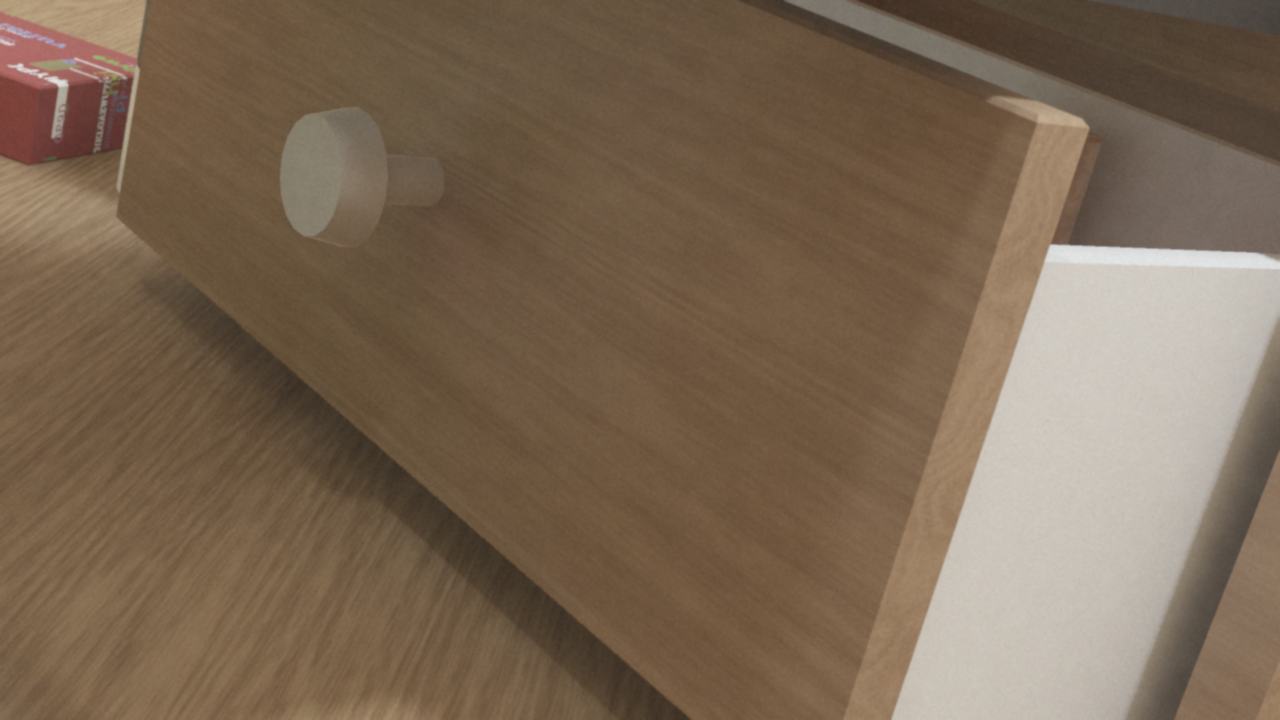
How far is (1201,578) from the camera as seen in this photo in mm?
341

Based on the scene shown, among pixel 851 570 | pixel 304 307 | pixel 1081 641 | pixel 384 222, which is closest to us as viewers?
pixel 851 570

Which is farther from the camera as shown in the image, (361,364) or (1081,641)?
(361,364)

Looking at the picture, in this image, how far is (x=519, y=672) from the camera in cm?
34.6

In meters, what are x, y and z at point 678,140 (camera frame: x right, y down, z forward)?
(0.007, -0.038, 0.312)

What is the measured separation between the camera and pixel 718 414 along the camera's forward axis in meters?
0.305

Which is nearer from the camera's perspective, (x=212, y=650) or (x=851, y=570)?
(x=851, y=570)

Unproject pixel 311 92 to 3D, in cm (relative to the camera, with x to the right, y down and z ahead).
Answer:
(-7.4, -6.0, 40.8)

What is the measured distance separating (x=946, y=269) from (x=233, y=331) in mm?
260

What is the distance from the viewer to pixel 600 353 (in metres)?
0.329

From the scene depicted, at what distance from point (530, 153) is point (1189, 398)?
0.421ft

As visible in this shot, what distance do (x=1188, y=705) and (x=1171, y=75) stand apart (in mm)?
273

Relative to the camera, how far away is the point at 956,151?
0.265m

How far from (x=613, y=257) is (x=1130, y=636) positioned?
118 millimetres

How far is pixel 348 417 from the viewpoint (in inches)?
15.66

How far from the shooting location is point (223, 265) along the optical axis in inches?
17.39

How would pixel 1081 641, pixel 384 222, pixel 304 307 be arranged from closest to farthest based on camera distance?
1. pixel 1081 641
2. pixel 384 222
3. pixel 304 307

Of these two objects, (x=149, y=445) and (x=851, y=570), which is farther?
(x=149, y=445)

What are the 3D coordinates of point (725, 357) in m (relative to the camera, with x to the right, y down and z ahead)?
(0.014, 0.000, 0.304)

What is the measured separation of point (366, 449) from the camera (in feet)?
1.399

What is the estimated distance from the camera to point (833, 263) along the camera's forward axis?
0.284 m

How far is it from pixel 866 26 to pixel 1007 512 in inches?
10.88

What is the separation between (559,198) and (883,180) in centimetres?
8.1
